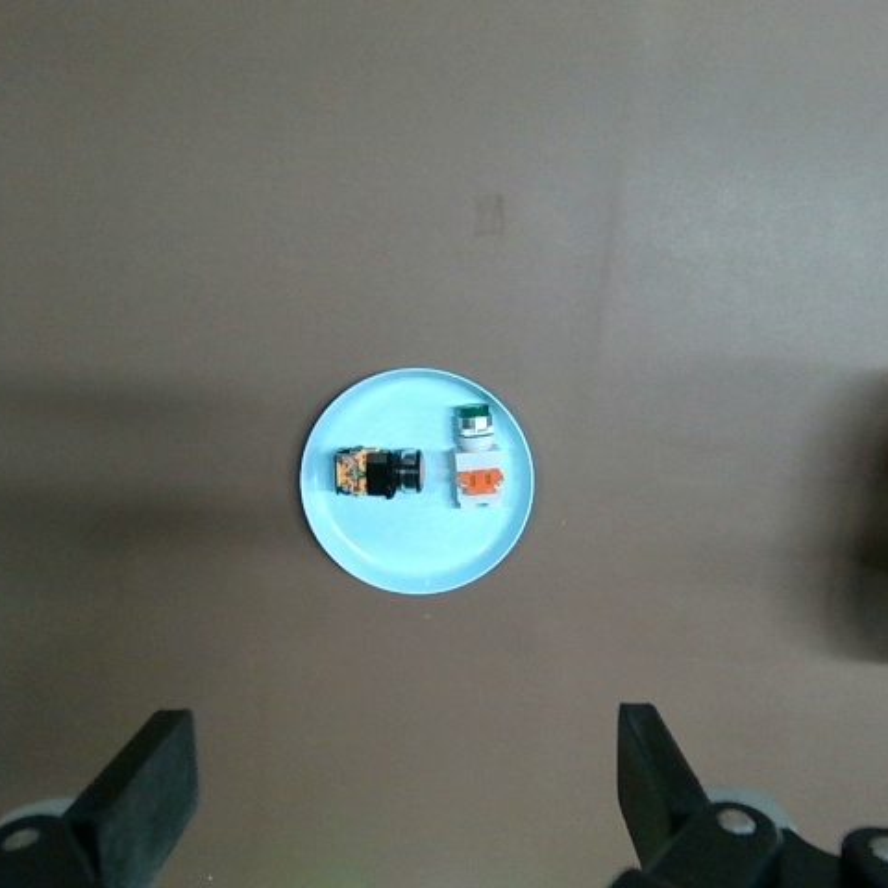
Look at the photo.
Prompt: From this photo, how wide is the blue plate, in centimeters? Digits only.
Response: 18.5

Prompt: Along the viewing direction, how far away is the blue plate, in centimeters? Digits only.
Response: 59.1

